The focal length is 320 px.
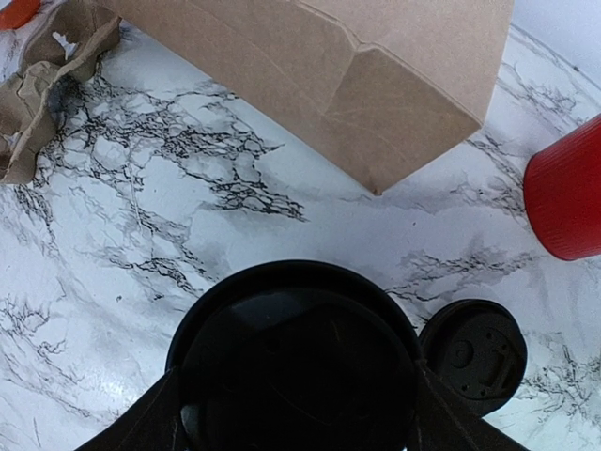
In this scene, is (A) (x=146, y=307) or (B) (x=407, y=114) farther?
(A) (x=146, y=307)

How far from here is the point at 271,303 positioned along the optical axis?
95mm

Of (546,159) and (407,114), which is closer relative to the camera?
(407,114)

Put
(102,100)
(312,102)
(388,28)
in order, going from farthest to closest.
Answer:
1. (102,100)
2. (312,102)
3. (388,28)

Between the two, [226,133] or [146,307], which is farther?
[226,133]

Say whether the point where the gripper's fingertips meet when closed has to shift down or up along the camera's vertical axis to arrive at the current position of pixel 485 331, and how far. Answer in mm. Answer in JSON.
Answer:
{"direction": "down", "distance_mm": 20}

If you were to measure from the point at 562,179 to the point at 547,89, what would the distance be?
0.158m

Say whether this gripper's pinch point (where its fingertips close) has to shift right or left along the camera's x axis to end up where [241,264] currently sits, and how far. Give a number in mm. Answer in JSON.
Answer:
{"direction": "left", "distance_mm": 35}

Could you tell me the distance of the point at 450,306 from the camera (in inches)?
7.89

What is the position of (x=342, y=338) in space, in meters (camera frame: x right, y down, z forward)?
(0.015, 0.035, 0.093)

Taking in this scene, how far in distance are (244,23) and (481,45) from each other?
0.370ft

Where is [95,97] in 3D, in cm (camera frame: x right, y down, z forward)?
(-17.9, -11.4, 24.2)

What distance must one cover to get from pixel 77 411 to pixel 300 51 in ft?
0.934

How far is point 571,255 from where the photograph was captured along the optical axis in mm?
200

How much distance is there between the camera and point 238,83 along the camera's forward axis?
20.2cm

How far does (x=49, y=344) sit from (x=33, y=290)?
0.151ft

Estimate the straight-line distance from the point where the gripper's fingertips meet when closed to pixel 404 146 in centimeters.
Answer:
12.3

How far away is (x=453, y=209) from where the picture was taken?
0.734 feet

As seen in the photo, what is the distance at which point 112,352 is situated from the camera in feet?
0.642

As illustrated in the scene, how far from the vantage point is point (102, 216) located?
218mm

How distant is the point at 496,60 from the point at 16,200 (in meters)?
0.363

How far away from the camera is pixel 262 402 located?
0.288 feet

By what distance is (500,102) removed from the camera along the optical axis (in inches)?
9.78

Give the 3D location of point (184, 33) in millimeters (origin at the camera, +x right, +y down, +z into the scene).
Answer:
(-72, -126, 182)

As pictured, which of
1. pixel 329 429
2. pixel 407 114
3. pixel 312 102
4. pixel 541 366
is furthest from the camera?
pixel 541 366

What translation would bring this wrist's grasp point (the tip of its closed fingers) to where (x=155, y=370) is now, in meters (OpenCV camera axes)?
(-0.096, 0.050, 0.101)

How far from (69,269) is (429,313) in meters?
0.270
